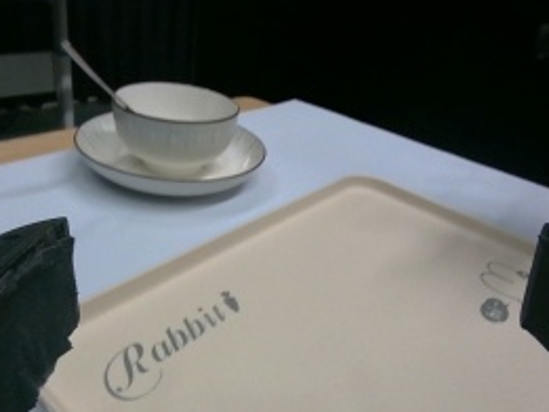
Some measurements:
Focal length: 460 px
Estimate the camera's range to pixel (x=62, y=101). In this image, the depth of pixel (x=62, y=101) is roughly 69.5 inches.
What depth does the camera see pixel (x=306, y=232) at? The estimated depth of pixel (x=306, y=232) from the camera is 15.2 inches.
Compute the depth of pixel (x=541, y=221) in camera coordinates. Relative to the camera, pixel (x=541, y=221) sits at a depth of 19.1 inches.
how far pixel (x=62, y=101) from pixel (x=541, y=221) As the crow flies, pixel (x=62, y=101) to pixel (x=541, y=221) is 69.0 inches.
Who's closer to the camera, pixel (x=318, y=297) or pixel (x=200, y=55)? Looking at pixel (x=318, y=297) and pixel (x=200, y=55), what sits nearer the lens is pixel (x=318, y=297).
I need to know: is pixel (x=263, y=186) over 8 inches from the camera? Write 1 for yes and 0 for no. 1
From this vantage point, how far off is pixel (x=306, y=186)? The camera sees pixel (x=306, y=186) at a depth of 18.7 inches.
